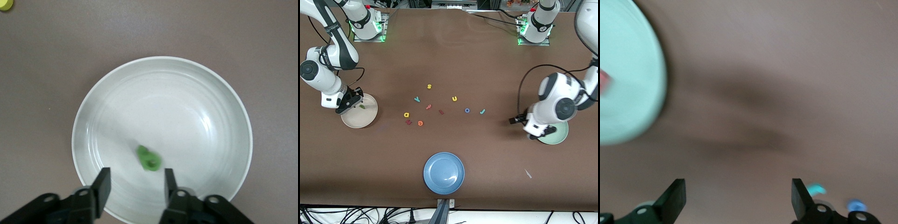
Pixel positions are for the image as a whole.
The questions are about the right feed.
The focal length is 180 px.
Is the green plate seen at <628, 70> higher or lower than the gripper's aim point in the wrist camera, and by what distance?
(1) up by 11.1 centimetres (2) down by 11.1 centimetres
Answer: 1
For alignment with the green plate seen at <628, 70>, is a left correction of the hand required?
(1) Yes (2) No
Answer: 1
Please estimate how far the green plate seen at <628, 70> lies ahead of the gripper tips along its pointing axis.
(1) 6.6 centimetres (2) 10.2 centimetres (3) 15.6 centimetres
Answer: 1
